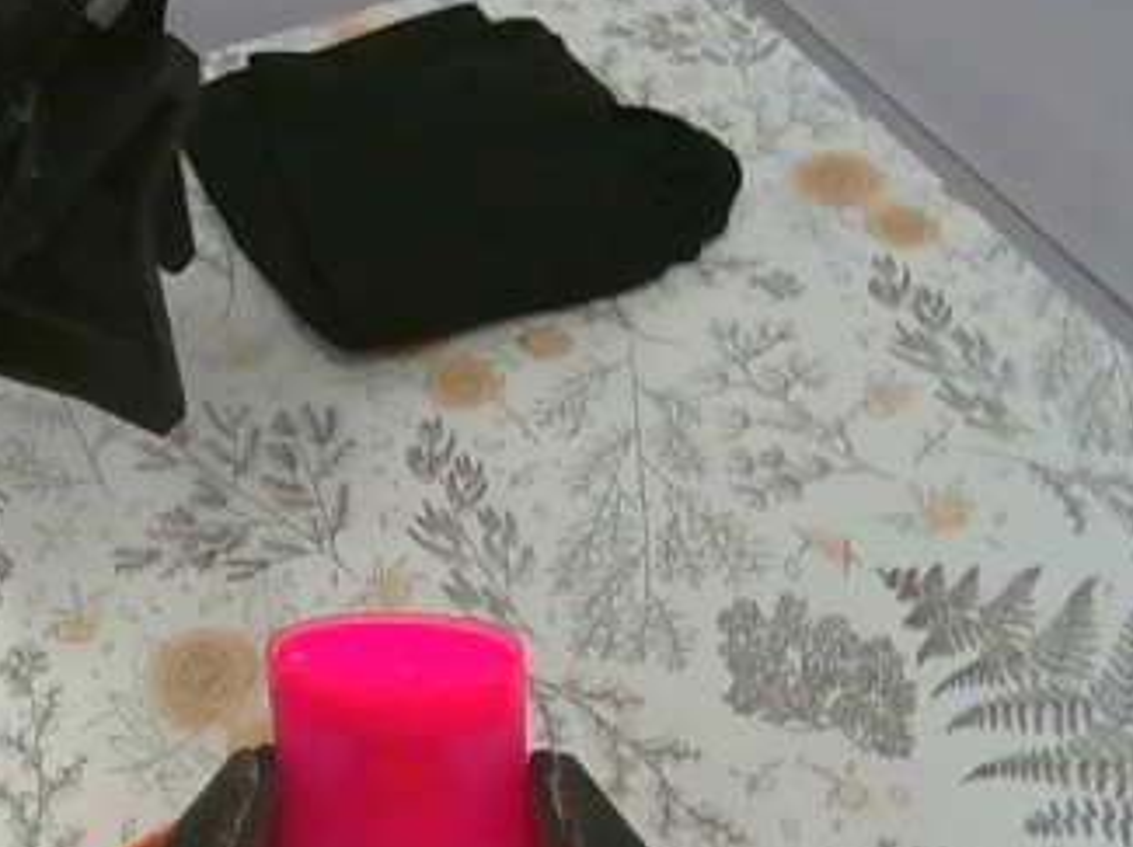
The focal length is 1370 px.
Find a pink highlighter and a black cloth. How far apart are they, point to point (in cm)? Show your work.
Pink highlighter: at (402, 716), depth ≈ 12.8 cm
Black cloth: at (434, 179), depth ≈ 58.4 cm
Gap across the image ≈ 19.4 cm
Depth gap = 58.4 − 12.8 = 45.6 cm
Distance = √(gap across the image² + depth gap²) = √(19.4² + 45.6²) = 49.6 cm
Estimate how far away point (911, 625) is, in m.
0.449
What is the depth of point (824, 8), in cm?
68.9
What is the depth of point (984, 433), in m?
0.498
